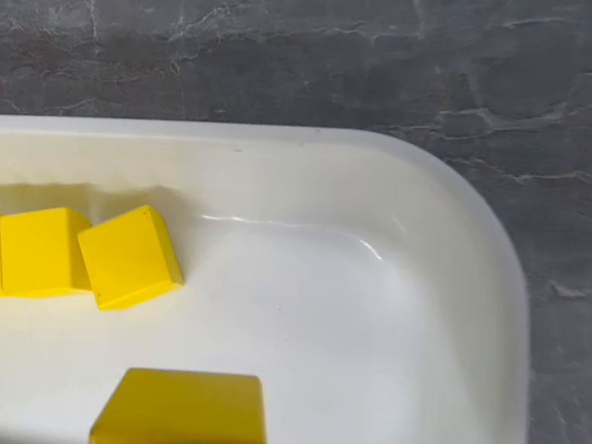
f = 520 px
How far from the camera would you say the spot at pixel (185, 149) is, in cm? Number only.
16.3
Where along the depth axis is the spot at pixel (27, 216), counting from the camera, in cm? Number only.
18.4
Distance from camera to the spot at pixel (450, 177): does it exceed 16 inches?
No
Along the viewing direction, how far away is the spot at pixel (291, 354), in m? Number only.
0.211
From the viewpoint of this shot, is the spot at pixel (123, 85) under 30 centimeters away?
Yes
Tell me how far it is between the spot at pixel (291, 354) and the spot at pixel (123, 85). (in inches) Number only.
5.3
